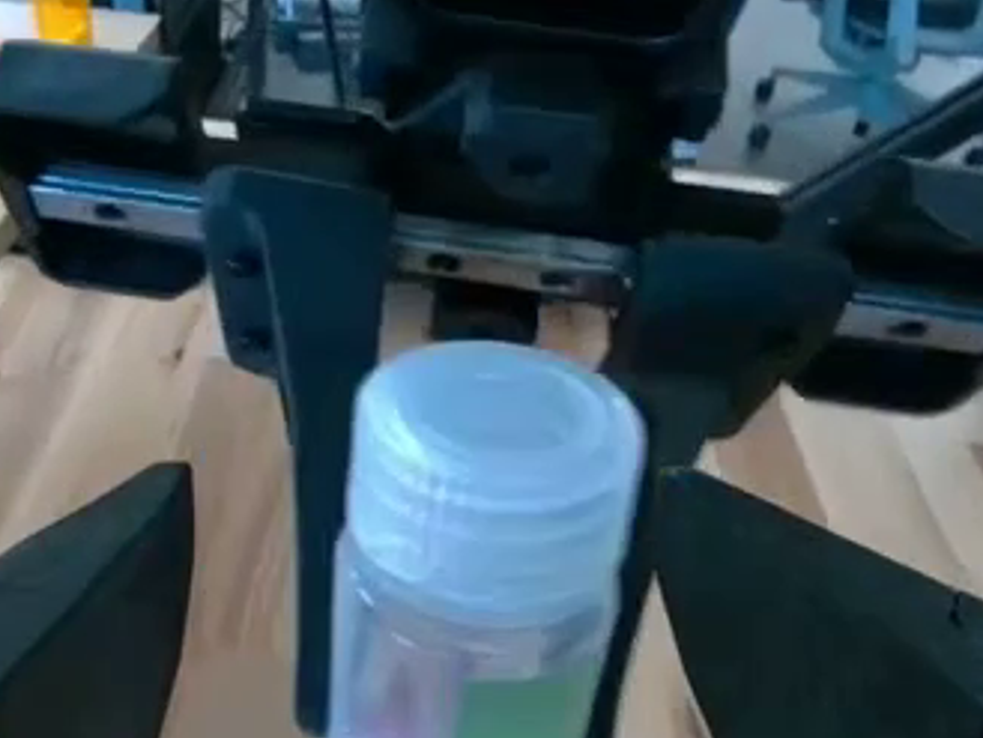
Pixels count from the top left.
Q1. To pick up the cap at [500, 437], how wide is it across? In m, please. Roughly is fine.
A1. 0.03 meters

